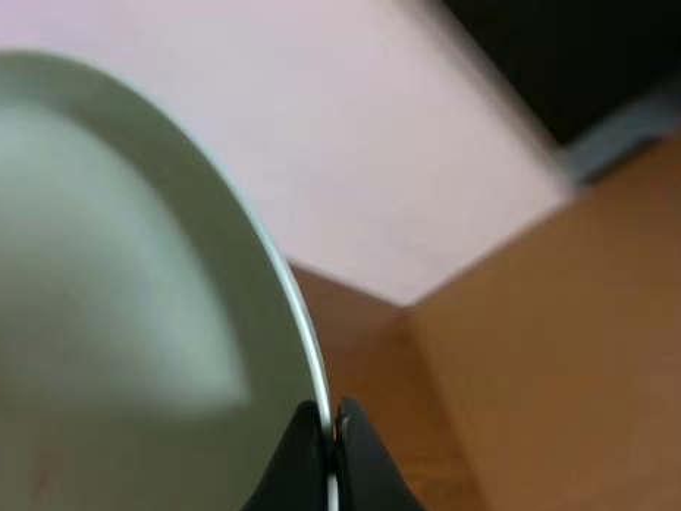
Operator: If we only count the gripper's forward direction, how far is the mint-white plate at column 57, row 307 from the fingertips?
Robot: ~2.7 cm.
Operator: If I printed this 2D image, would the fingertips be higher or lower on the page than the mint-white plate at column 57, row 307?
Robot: Lower.
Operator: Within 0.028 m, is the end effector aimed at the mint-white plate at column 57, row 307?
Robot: Nope.
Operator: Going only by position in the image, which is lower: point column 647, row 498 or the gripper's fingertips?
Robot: Point column 647, row 498.
